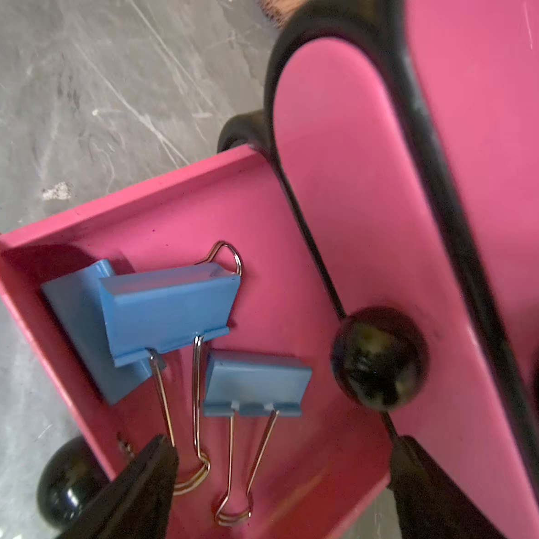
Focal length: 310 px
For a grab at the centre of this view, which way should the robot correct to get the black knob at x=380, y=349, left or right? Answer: right
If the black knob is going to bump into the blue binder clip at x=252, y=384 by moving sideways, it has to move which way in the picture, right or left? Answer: left
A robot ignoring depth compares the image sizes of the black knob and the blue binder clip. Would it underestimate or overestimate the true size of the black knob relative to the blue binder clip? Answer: overestimate
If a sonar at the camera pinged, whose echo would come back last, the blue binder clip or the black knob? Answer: the blue binder clip
